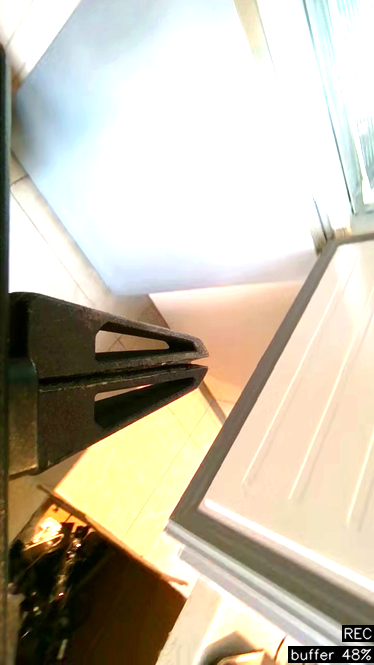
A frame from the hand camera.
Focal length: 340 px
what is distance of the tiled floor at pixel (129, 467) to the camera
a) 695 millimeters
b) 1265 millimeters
b
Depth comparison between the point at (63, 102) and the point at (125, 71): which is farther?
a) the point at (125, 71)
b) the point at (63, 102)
b
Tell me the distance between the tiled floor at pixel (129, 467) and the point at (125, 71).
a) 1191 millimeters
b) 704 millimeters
a
